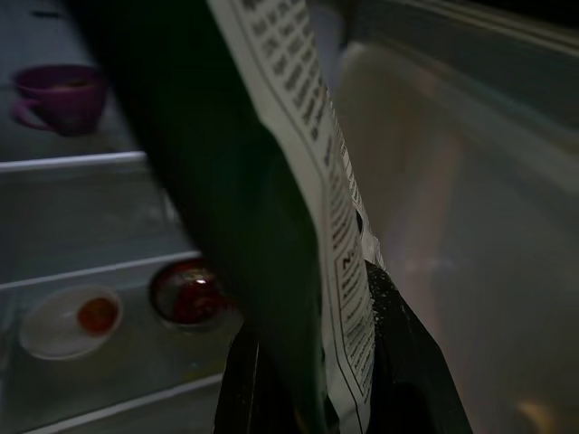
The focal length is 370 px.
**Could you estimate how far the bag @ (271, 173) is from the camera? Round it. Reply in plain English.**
The camera sees the bag @ (271, 173) at a depth of 5 cm.

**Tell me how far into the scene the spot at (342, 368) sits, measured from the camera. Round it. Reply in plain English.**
The camera's distance to the spot at (342, 368) comes out to 6 cm.

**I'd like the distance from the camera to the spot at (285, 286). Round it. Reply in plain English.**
From the viewpoint of this photo, the spot at (285, 286) is 6 cm away.

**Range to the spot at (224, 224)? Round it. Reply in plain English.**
Relative to the camera, the spot at (224, 224) sits at a depth of 5 cm.

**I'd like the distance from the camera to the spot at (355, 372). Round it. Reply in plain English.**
The spot at (355, 372) appears at a camera distance of 6 cm.

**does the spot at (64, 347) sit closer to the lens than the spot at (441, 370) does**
no

